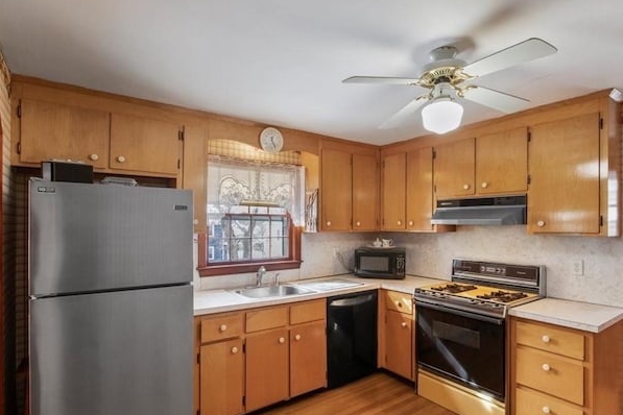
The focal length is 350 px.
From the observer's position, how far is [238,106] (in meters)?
2.60

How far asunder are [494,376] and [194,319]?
2110 mm

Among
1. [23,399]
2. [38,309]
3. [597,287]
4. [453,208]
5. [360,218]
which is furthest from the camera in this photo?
[360,218]

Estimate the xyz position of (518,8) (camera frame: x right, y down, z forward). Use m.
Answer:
(0.83, -0.79, 1.40)

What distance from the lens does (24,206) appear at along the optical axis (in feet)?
7.49

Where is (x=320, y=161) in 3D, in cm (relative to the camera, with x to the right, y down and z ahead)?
(9, -45, 342)

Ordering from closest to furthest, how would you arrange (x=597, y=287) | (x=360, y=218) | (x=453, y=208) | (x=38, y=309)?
(x=38, y=309), (x=597, y=287), (x=453, y=208), (x=360, y=218)

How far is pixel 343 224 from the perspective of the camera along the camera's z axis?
3.57 m

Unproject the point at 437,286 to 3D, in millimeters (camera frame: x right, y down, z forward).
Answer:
(1111, 694, 3069)

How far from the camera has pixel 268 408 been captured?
107 inches

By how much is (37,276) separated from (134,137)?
3.63ft

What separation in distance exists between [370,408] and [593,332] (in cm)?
162

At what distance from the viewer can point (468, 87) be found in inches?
70.0

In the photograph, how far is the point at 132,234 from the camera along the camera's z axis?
1.90m

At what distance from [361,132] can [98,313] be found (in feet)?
8.32

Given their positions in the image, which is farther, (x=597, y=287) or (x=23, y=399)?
(x=597, y=287)

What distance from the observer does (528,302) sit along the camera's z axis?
255 centimetres

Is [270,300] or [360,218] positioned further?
[360,218]

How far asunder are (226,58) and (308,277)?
92.0 inches

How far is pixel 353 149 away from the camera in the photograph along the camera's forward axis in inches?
145

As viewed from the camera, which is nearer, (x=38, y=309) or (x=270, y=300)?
(x=38, y=309)

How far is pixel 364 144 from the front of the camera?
377cm

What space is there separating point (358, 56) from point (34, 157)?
6.48 feet
